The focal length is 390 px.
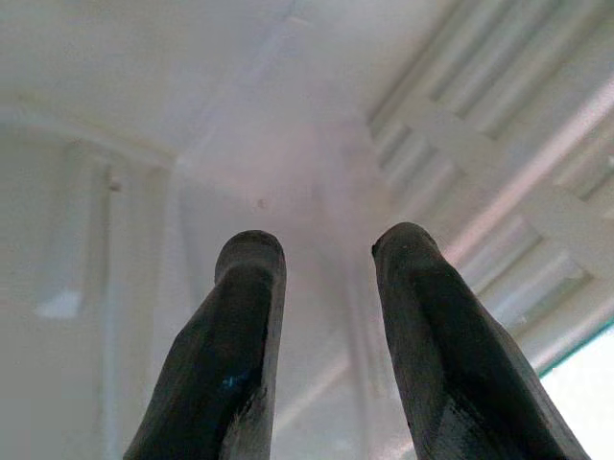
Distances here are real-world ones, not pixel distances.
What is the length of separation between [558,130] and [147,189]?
0.949 feet

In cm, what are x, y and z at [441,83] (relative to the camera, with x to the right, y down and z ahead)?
(11.3, -11.9, 32.6)

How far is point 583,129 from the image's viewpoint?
237 millimetres

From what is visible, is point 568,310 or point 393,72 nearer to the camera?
point 568,310

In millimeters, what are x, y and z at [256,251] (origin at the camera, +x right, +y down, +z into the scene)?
(-11, 6, 86)

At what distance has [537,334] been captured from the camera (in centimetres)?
22.4

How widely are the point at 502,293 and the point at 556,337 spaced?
3.8cm

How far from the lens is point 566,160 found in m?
0.239

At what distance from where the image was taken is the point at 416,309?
0.069 m

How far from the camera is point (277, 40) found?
286 millimetres

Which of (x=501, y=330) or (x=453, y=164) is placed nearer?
(x=501, y=330)

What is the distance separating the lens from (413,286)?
0.237 feet

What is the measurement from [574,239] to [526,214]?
0.102 feet

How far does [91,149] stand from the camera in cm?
28.5

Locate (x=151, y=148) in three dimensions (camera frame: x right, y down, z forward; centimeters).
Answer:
(-12.4, -6.2, 31.0)

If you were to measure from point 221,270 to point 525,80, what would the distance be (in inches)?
11.09

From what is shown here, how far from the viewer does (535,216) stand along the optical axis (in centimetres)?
24.3

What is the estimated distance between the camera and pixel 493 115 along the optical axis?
0.284 metres

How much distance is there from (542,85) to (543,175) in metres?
0.067

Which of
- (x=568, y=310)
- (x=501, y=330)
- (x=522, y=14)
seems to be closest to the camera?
(x=501, y=330)

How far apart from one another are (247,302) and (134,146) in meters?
0.278

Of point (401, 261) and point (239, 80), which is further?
point (239, 80)

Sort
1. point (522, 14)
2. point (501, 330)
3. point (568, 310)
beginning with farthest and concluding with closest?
point (522, 14) → point (568, 310) → point (501, 330)
